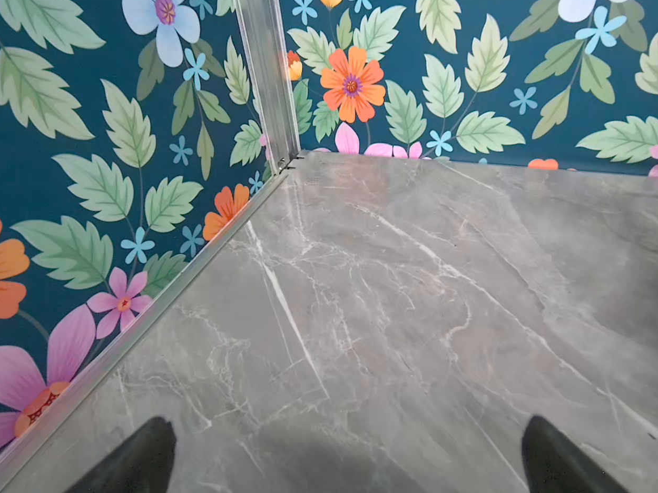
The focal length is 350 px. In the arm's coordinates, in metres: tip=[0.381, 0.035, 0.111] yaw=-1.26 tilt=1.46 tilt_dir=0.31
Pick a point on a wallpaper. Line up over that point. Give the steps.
Wallpaper: pixel (65, 138)
Where the gripper would land: below the picture
Offset right in the picture ≈ -0.206 m
Offset up in the picture ≈ 0.200 m
Picture right, in the arm's axes = (cos(yaw), sin(yaw)) = (cos(-1.26), sin(-1.26)) = (0.306, -0.952)
Picture up, in the arm's axes = (-sin(yaw), cos(yaw)) = (0.952, 0.306)
Move = offset right × picture right + offset up × picture up = -0.206 × (0.306, -0.952) + 0.200 × (0.952, 0.306) = (0.127, 0.257) m
New position = tip + move = (0.381, 0.035) + (0.127, 0.257) = (0.508, 0.292) m
Length of the move = √(0.127² + 0.257²) = 0.287 m
Lined up before moving (within 0.02 m)? 0.287 ≥ 0.02, so no
